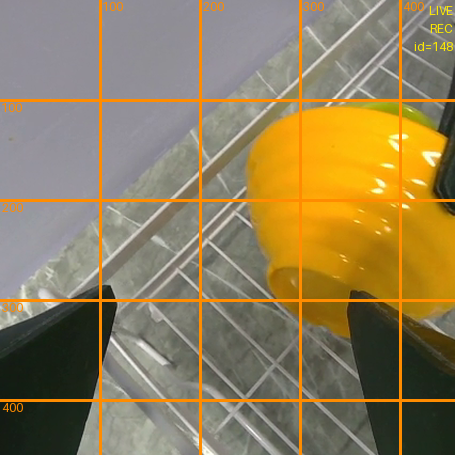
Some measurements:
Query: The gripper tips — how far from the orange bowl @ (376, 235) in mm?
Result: 56 millimeters
